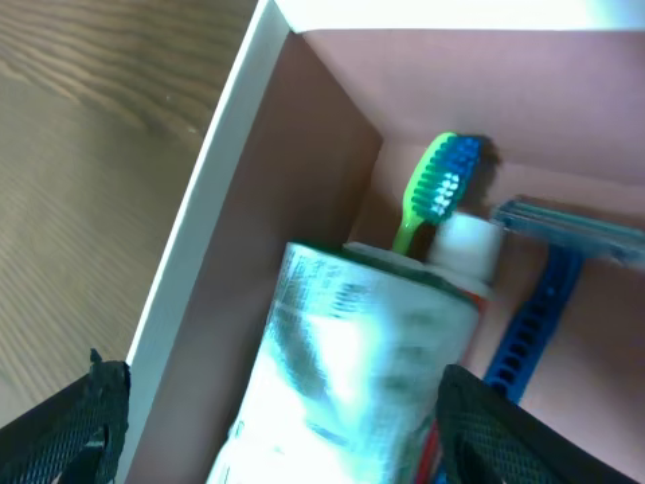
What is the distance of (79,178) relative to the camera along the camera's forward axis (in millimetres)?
265

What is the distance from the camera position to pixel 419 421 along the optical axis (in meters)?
0.117

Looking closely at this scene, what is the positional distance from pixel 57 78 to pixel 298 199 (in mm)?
272

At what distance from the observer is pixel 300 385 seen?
0.119m

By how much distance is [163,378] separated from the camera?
0.105 m

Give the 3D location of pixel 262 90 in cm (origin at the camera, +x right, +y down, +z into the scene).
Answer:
(-1.4, -3.6, 10.3)

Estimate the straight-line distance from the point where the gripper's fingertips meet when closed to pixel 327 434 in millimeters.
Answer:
29

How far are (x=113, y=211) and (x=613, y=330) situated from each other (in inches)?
9.39

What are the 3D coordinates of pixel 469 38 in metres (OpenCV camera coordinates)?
(0.031, -0.043, 0.094)

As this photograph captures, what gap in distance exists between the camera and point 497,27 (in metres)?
0.088

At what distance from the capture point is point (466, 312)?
0.388ft

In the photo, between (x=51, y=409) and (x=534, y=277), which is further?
(x=534, y=277)

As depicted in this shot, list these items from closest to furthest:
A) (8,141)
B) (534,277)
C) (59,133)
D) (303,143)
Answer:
(303,143) → (534,277) → (59,133) → (8,141)

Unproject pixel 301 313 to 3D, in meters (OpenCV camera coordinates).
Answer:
(-0.006, 0.020, 0.120)

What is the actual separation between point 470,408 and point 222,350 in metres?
0.069

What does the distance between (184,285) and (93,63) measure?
255mm

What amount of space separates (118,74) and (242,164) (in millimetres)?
216

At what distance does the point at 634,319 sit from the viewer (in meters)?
0.133

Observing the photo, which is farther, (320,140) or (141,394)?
(320,140)

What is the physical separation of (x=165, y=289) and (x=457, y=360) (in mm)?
79

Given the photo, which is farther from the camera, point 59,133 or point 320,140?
point 59,133

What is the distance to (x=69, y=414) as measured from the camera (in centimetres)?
6.7

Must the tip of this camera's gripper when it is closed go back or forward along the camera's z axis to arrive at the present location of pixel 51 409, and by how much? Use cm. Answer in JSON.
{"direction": "back", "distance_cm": 2.9}

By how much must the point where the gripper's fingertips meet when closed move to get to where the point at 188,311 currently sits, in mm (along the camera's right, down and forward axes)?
(-24, -17, 11)

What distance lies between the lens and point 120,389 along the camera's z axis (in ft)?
0.287

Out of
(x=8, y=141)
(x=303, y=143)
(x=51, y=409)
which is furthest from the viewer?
(x=8, y=141)

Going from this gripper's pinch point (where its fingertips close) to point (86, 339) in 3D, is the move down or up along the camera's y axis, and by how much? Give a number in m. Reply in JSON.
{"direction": "down", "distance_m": 0.021}
